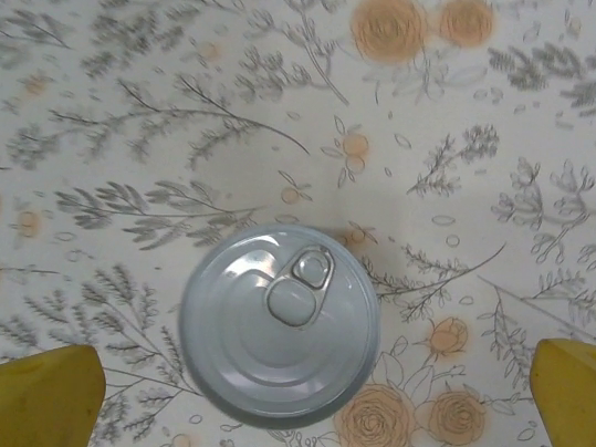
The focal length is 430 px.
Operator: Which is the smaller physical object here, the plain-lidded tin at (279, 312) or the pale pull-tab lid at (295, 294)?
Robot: the pale pull-tab lid
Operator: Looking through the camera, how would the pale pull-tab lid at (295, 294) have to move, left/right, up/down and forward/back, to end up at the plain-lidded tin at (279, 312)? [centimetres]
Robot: 0.6 cm left, then 0.6 cm down, then 0.0 cm back
